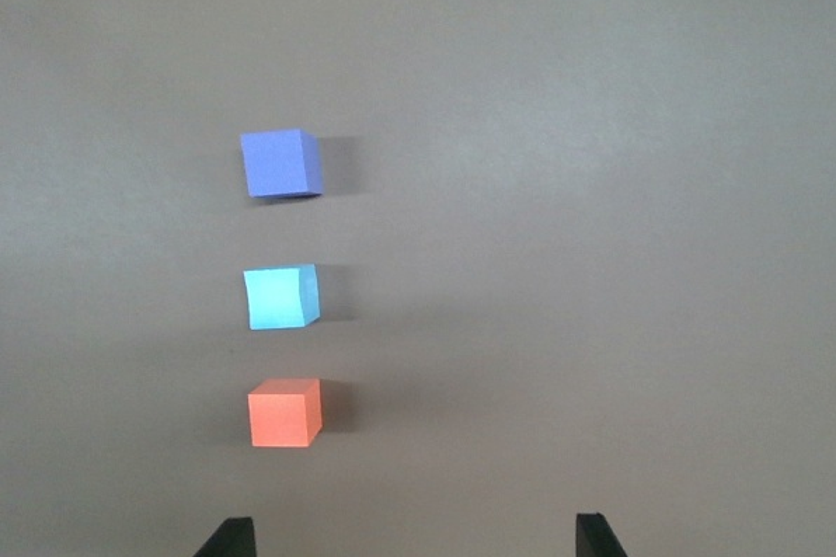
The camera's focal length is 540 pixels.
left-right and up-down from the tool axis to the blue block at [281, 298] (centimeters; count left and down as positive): [15.9, -4.3]
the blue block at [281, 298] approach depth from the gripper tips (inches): 15.6
